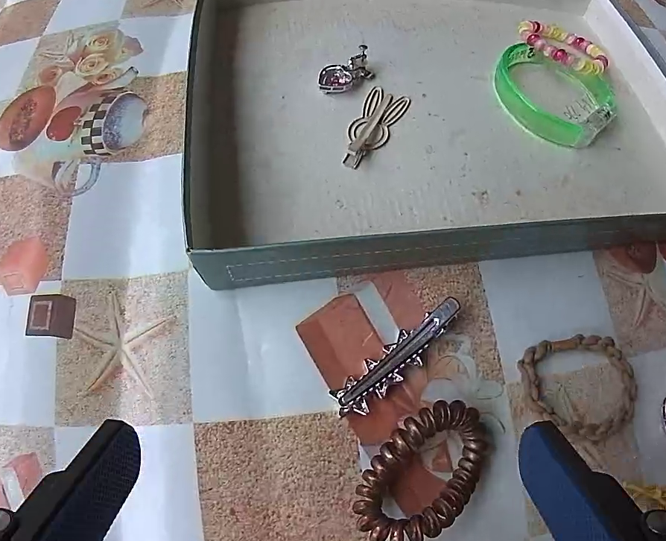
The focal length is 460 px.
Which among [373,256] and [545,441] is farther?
[373,256]

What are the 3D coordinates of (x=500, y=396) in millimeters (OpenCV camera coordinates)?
(69, 51, 174)

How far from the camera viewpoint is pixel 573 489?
7.7cm

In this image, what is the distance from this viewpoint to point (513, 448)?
16.6cm

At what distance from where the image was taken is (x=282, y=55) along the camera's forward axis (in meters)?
0.246

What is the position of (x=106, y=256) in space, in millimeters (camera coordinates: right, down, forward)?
(-104, -7, 193)

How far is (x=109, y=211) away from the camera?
0.203 meters

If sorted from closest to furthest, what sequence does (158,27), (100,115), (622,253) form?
(622,253), (100,115), (158,27)

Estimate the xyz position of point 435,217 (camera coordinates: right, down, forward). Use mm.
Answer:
(46, -24, 204)

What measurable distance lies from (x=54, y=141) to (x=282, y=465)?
0.207 m

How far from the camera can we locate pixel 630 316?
7.48 inches

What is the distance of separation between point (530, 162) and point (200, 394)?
19.3 cm

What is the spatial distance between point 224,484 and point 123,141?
0.179m

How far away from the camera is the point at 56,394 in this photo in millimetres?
164

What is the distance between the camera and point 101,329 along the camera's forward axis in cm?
18.0

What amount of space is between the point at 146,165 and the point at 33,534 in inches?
7.58

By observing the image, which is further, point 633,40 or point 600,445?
point 633,40

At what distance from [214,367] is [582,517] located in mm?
143

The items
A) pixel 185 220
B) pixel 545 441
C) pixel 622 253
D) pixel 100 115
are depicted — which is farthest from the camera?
pixel 100 115

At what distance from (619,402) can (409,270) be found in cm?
11.6

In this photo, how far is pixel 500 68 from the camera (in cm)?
22.5

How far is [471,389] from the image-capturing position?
0.175 m

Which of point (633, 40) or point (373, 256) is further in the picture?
point (633, 40)
